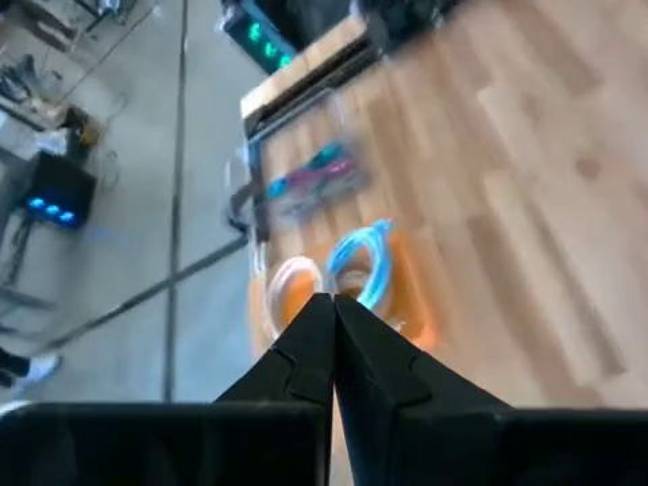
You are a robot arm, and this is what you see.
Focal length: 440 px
Please report the distance between the lens and the spot at pixel column 601, row 105. No need to be exact. Answer: About 559mm.
Please report the distance between the lens and the spot at pixel column 66, row 346. No need to be exact. Answer: About 2932mm.
Please report the distance between the lens and the spot at pixel column 328, row 335. No need to be exact. Answer: About 81mm.
Please report the distance between the lens and the spot at pixel column 313, row 380. No need to be exact. Answer: About 65mm.
Please report the distance between the lens and the spot at pixel column 114, row 216. No need to be exact. Answer: About 3326mm.
Please report the distance between the lens and the spot at pixel column 193, row 246. No need to be exact. Answer: About 2568mm.
please estimate depth for the spot at pixel column 386, row 69
No need to be exact. Answer: About 816mm.
Now find how far the spot at pixel column 66, row 346 is from the spot at pixel column 328, row 335. No need to be exact. Answer: About 3450mm.
